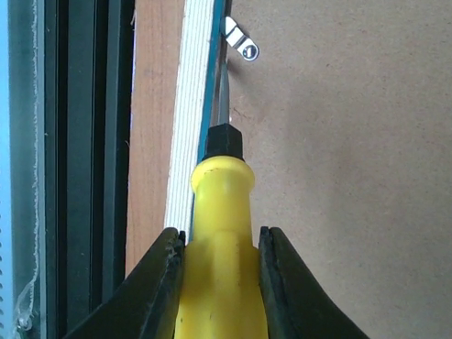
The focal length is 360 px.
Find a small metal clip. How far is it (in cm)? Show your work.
Pixel: (237, 38)
Opposite edges: (221, 21), (255, 58)
Apparent size = sqrt((255 - 221)**2 + (58 - 21)**2) = 50 px
Real size ~ 2.3 cm
Depth = focal length * real size / apparent size = 360 * 2.3 / 50 = 16.6 cm
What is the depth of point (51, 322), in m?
0.242
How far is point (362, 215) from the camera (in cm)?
15.4
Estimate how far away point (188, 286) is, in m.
0.084
